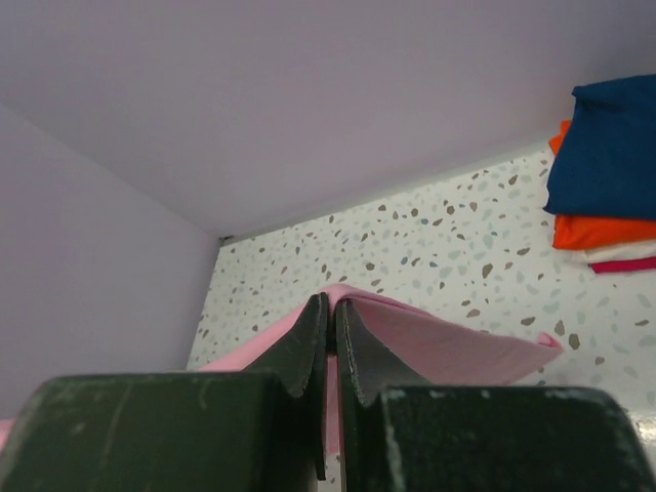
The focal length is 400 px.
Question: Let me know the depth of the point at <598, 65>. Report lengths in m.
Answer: 0.542 m.

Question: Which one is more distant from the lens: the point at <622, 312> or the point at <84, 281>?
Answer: The point at <84, 281>.

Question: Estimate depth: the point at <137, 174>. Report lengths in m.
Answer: 0.907 m.

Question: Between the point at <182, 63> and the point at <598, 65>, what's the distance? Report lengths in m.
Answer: 0.604 m.

